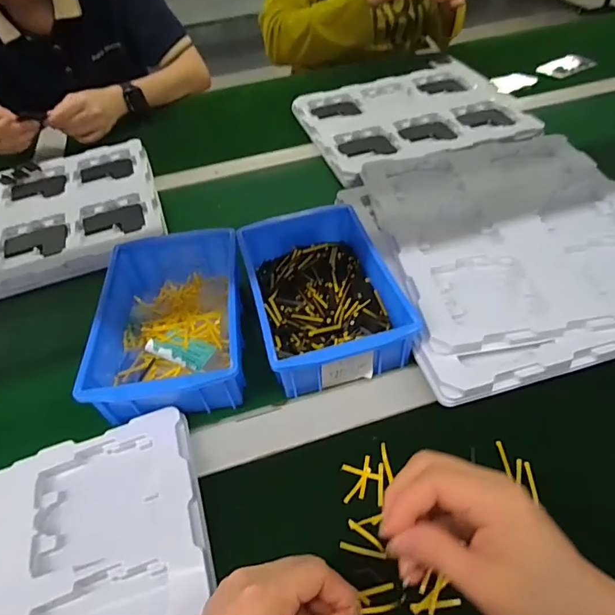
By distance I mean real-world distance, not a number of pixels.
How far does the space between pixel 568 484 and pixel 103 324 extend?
20.35 inches

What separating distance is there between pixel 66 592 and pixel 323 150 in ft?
2.02

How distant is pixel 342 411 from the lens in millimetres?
402

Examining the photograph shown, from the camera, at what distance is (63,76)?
3.083ft

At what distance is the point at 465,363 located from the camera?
38.7 centimetres

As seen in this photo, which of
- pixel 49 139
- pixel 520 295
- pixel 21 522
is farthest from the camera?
pixel 49 139

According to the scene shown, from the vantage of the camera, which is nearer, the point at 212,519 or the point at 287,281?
the point at 212,519

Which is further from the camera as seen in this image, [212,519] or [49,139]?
[49,139]

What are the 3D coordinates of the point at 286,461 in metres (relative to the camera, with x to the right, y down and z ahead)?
(-0.017, 0.129, 0.376)

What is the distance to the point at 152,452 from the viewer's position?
0.38m

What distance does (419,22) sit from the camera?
3.498 feet

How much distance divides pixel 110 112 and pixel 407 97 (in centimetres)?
51.4

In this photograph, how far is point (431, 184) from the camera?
1.866 ft

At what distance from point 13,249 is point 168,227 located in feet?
0.66

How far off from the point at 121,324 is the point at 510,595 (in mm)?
401

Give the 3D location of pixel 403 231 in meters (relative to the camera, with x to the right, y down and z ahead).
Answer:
(0.111, -0.087, 0.514)

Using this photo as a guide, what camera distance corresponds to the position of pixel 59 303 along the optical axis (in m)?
0.56

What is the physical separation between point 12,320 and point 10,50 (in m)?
0.62

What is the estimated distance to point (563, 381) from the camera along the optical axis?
0.50m

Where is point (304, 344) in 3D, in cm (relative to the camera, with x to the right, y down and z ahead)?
(-0.2, 3.7, 44.8)

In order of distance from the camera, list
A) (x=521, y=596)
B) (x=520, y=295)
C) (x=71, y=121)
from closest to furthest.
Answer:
(x=521, y=596), (x=520, y=295), (x=71, y=121)

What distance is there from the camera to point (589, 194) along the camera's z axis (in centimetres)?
52.5

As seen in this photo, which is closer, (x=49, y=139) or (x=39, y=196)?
(x=39, y=196)
